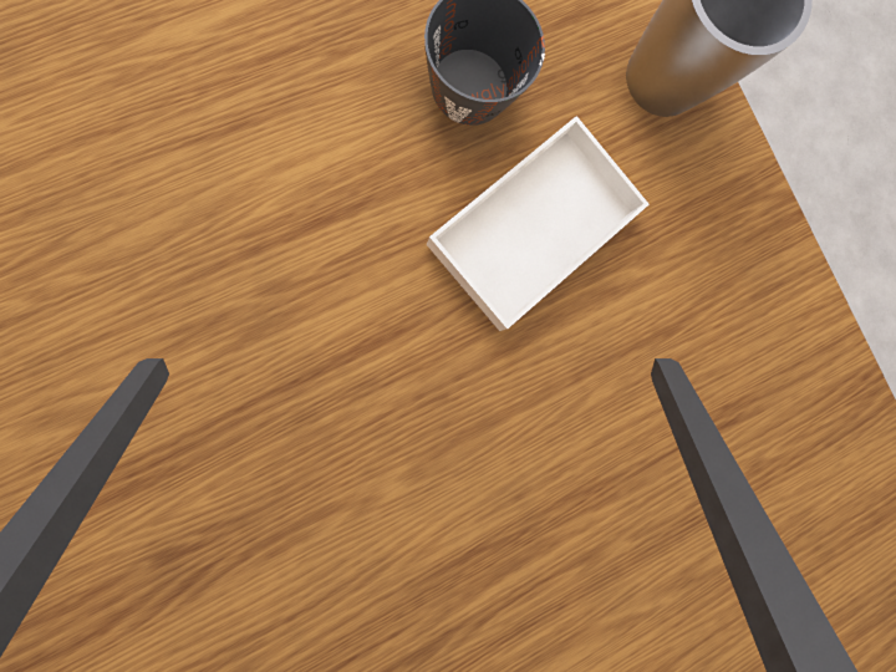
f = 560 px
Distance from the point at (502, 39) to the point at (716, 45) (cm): 12.0
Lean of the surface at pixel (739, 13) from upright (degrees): 5
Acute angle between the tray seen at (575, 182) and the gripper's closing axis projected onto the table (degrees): 41
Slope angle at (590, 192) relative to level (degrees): 0
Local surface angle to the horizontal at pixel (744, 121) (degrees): 0
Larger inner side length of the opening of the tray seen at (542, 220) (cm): 11.4
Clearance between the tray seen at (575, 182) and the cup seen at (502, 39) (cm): 3.0
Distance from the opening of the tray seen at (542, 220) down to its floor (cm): 1.7
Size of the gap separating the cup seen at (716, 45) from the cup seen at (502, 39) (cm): 6.5
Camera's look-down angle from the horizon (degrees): 81
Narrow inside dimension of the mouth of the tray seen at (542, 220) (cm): 6.5
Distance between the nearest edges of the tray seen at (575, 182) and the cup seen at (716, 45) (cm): 4.7
